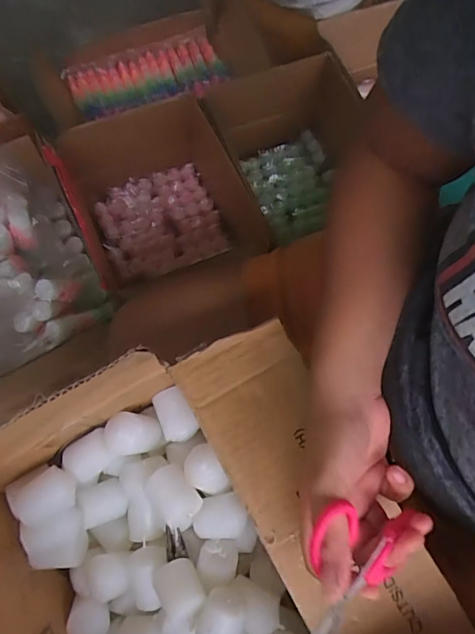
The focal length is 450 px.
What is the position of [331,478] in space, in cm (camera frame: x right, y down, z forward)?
(5.3, 9.1, 25.5)

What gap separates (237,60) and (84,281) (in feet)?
1.790

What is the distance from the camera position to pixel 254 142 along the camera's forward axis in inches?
39.44

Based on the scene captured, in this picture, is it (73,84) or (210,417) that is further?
(73,84)

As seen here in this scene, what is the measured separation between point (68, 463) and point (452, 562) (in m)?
0.352

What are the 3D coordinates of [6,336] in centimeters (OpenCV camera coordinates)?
(-40.4, 3.4, 78.5)

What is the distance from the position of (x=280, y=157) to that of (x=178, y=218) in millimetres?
257

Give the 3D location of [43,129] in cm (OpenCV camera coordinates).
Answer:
(-39.7, -38.4, 92.1)

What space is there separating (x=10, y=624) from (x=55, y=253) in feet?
2.165

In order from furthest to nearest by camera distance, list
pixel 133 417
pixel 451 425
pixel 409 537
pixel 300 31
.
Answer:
1. pixel 300 31
2. pixel 133 417
3. pixel 451 425
4. pixel 409 537

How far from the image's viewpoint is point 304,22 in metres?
0.863

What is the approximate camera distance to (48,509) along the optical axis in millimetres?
384

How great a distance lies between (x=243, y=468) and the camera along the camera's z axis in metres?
0.344

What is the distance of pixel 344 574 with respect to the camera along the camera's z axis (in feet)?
0.761

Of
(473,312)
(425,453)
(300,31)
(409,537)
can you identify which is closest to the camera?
(473,312)

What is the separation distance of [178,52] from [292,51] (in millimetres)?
237

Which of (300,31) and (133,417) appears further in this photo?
(300,31)

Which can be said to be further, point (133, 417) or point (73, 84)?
point (73, 84)

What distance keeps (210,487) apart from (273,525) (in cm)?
7.9

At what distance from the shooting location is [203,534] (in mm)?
401

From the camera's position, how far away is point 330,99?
0.950m

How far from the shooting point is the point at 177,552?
40.4 cm

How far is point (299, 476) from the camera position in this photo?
0.341 meters
